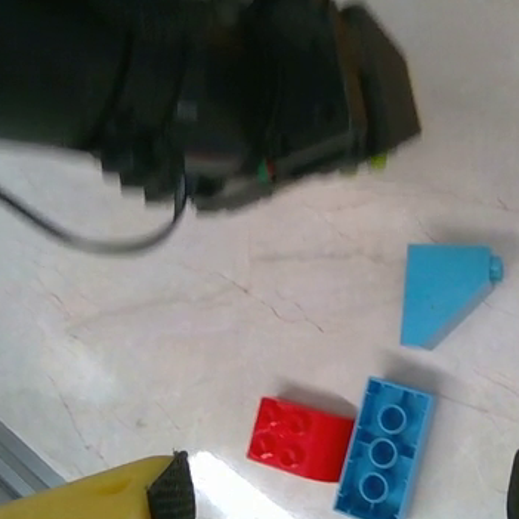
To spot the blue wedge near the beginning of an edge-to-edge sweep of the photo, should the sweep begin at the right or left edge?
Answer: Right
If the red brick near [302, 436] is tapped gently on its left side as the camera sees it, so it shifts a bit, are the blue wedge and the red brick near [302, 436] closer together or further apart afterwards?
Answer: Closer together
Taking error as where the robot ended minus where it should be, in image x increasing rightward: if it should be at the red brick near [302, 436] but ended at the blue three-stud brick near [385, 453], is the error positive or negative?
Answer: Positive
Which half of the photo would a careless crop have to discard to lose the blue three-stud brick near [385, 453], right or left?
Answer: Right
